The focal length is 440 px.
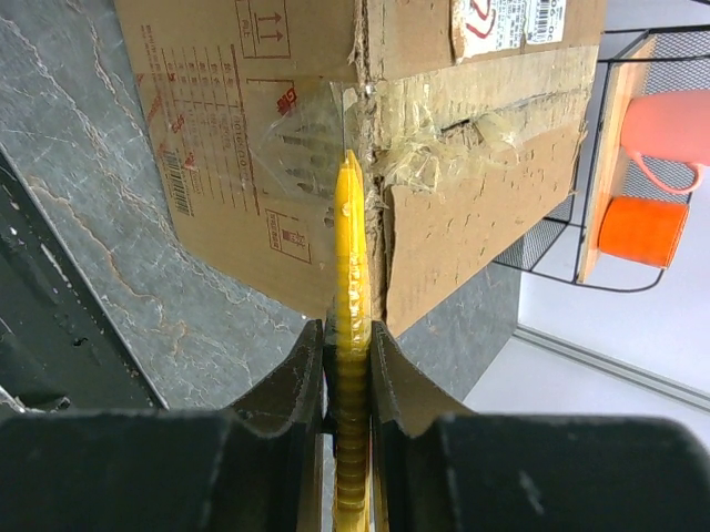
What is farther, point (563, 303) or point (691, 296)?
point (563, 303)

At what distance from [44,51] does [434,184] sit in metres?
0.216

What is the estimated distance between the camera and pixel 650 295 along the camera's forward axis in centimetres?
79.6

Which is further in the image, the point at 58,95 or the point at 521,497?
the point at 58,95

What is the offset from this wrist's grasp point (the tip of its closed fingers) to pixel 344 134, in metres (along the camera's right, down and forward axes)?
(-0.001, -0.070, 0.012)

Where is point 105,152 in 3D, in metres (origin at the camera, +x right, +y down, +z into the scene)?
(-0.151, -0.070, 0.262)

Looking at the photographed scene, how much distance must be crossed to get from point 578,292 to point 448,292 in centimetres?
77.0

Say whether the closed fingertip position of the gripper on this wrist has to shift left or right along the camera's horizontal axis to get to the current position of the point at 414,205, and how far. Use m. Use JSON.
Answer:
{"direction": "right", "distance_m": 0.028}

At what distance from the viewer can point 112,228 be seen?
0.278 meters

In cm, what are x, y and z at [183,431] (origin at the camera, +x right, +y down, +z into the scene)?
(-1.3, 1.3, 3.3)

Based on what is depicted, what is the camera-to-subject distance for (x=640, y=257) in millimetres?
571

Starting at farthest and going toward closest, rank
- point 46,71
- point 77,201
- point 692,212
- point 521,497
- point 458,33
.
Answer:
1. point 692,212
2. point 77,201
3. point 46,71
4. point 458,33
5. point 521,497

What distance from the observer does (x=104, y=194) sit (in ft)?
0.880

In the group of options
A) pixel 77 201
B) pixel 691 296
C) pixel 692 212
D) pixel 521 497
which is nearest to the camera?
pixel 521 497

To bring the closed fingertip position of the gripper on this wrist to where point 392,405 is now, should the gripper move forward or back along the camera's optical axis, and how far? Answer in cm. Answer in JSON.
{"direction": "back", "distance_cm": 7.1}

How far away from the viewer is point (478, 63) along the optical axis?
19.2 centimetres

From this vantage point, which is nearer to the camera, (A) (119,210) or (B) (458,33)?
(B) (458,33)

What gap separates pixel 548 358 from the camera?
0.975 metres

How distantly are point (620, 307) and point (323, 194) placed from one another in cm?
86.4

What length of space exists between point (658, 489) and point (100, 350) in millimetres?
329

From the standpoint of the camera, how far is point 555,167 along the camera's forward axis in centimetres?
31.7

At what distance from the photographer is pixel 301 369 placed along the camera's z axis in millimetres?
98

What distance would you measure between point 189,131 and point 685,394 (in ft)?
3.277

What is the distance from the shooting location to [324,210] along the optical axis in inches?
7.31

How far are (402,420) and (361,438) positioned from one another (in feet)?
0.147

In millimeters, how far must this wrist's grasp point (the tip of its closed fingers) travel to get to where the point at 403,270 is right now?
55

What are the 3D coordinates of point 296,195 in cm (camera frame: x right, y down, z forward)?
(-2.5, -3.2, 19.4)
